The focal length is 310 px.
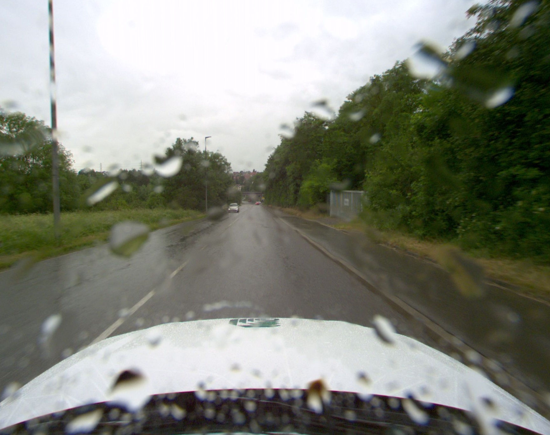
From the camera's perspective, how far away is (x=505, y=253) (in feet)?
24.2

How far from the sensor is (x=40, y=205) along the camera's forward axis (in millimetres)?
33631

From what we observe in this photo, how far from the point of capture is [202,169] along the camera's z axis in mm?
39049

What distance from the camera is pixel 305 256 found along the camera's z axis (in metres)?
8.73

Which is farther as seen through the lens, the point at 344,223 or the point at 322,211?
the point at 322,211

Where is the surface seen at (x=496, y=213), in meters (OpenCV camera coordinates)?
(5.05, -0.11, 7.55)

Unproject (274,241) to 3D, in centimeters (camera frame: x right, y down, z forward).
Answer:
(-5, 88, 1174)

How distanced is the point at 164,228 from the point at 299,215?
56.5 ft

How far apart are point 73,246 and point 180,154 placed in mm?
30897

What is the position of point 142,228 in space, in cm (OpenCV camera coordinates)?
(-722, 61, 1626)

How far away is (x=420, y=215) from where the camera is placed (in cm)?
1087

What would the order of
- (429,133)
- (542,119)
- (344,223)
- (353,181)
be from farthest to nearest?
(353,181), (344,223), (429,133), (542,119)

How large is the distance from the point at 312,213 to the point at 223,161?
24450 millimetres

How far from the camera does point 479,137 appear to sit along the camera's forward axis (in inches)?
310

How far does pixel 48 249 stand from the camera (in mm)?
8834

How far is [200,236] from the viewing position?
13.6 metres

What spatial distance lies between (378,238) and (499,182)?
4.60 metres

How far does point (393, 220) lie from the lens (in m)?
12.8

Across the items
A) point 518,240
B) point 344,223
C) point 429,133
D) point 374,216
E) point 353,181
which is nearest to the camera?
point 518,240

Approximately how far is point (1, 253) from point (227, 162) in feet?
142

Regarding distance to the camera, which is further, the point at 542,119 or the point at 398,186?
the point at 398,186

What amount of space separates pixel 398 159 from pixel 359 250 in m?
6.91

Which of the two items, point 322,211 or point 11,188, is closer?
point 322,211
